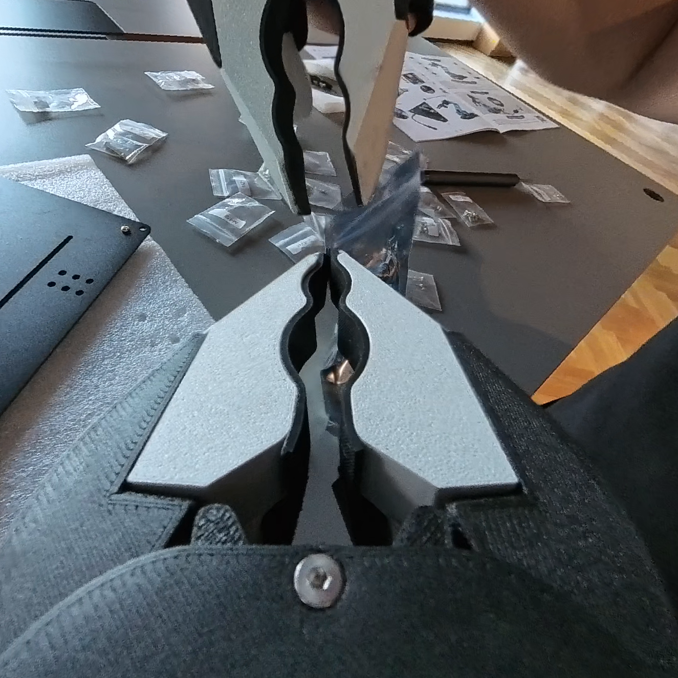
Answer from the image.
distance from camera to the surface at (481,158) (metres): 0.549
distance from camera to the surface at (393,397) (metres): 0.081
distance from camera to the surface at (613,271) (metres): 0.463
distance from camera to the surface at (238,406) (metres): 0.080
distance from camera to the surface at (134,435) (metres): 0.075
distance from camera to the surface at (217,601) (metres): 0.052
